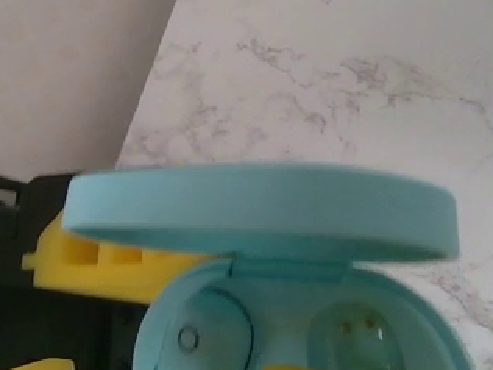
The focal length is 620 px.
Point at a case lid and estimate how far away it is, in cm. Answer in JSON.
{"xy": [297, 213], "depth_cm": 7.0}
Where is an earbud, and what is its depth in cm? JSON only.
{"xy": [203, 359], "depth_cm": 10.5}
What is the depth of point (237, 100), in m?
0.60
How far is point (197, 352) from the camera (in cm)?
10.6
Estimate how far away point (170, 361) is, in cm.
10.9
